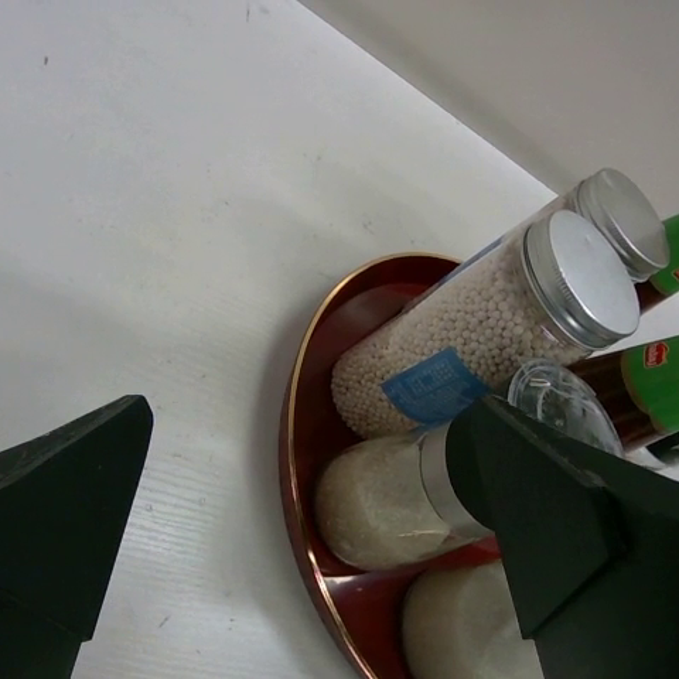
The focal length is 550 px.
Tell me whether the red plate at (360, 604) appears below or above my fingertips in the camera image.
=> below
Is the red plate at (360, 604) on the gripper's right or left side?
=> right
